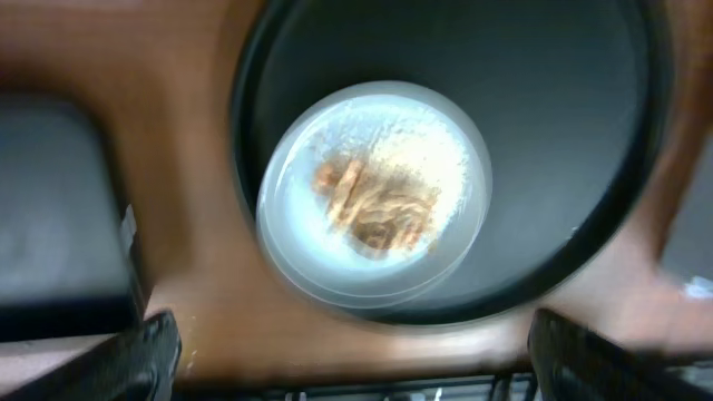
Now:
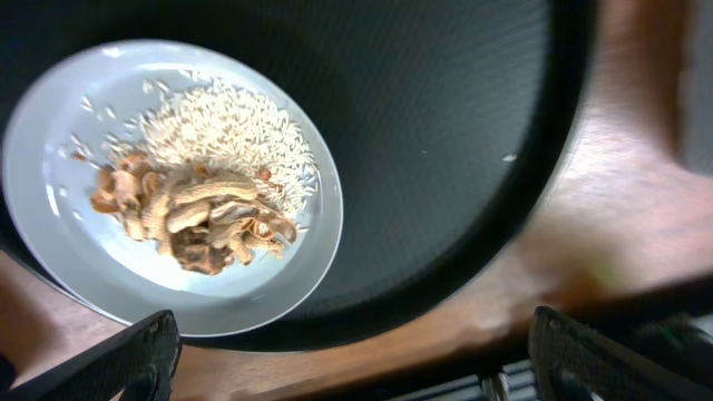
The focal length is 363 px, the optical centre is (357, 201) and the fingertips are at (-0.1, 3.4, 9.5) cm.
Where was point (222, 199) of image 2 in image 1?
[404, 211]
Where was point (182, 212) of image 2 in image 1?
[376, 213]
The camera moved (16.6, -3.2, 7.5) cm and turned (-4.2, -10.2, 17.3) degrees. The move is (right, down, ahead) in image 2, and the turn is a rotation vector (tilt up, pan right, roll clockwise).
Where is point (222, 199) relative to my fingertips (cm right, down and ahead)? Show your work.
Same point in image 1: (404, 211)
Lens distortion: small
Without the rotation = (404, 211) rotated by (4.2, 10.2, -17.3) degrees = (468, 160)
Disparity in x = 468 − 222 = 246 px
Pixels from centre = 468 − 357 = 111 px
Depth = (focal length × move right − pixels from centre × move ahead) ÷ disparity = (363 × 16.6 − 111 × 7.5) ÷ 246 = (6025.8 − 832.5) ÷ 246 = 5193.3 ÷ 246 = 21.1 cm
Right of the camera = (x − centre x) × depth ÷ focal length = (222 − 357) × 21.1 ÷ 363 = -7.8 cm
Down from the camera = (y − centre y) × depth ÷ focal length = (199 − 201) × 21.1 ÷ 363 = -0.1 cm
From the fingertips = (right, down, depth) − fingertips = (-7.8, -0.1, 21.1) − (-0.1, 3.4, 9.5) = (-7.7, -3.5, 11.6) cm
Between the fingers? no
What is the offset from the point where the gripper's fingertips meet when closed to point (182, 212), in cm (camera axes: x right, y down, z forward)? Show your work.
Same point in image 1: (376, 213)
Lens distortion: small
Without the rotation = (376, 213) rotated by (4.2, 10.2, -17.3) degrees = (440, 170)
Disparity in x = 440 − 182 = 258 px
Pixels from centre = 440 − 357 = 83 px
Depth = (focal length × move right − pixels from centre × move ahead) ÷ disparity = (363 × 16.6 − 83 × 7.5) ÷ 258 = (6025.8 − 622.5) ÷ 258 = 5403.3 ÷ 258 = 20.9 cm
Right of the camera = (x − centre x) × depth ÷ focal length = (182 − 357) × 20.9 ÷ 363 = -10.1 cm
Down from the camera = (y − centre y) × depth ÷ focal length = (212 − 201) × 20.9 ÷ 363 = 0.6 cm
From the fingertips = (right, down, depth) − fingertips = (-10.1, 0.6, 20.9) − (-0.1, 3.4, 9.5) = (-10.0, -2.8, 11.4) cm
Between the fingers? no
